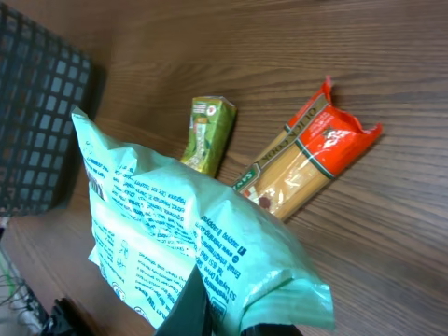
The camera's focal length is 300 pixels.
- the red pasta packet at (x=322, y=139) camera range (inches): 11.6
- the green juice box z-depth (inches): 15.4
